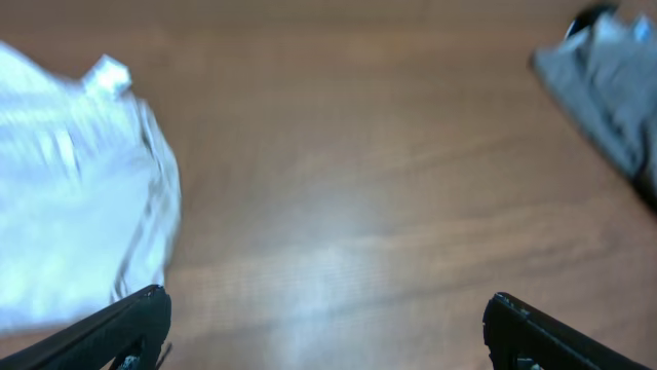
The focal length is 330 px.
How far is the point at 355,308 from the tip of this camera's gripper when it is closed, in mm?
298

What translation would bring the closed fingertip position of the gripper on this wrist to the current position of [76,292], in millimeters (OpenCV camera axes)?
(-218, 58, 190)

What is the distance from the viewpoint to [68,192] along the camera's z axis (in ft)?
1.074

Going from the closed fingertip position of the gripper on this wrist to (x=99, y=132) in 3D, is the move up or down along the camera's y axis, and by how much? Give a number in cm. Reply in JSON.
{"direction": "up", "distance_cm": 9.0}

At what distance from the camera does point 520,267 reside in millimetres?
428

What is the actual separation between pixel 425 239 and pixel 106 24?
53.8 cm

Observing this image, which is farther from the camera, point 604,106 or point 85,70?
point 604,106

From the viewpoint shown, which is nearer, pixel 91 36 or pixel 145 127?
pixel 145 127

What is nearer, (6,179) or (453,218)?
(6,179)

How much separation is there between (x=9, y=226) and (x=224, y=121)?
0.245 meters

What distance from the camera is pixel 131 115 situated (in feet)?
1.156

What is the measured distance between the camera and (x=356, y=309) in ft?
1.223

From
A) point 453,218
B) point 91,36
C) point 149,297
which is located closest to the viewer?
point 149,297

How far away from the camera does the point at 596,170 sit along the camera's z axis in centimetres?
52.4

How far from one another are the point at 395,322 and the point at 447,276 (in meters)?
0.087

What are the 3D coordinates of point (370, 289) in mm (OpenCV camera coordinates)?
(46, 119, 385)

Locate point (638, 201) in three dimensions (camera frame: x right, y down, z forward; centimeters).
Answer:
(47.4, 2.5, 50.9)

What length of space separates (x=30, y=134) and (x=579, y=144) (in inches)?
29.33

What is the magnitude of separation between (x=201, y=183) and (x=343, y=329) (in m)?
0.239

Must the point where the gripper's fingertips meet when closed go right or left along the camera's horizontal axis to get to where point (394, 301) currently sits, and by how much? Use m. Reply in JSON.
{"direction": "right", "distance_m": 0.075}

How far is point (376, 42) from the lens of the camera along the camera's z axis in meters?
0.569

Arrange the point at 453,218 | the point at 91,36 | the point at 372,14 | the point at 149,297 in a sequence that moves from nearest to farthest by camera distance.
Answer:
the point at 149,297
the point at 453,218
the point at 91,36
the point at 372,14

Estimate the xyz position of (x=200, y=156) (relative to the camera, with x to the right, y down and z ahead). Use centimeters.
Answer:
(-16.5, -3.7, 42.3)

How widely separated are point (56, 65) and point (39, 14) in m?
0.070

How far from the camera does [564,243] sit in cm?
45.5

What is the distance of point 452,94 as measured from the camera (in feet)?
1.791

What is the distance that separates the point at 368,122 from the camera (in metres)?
0.491
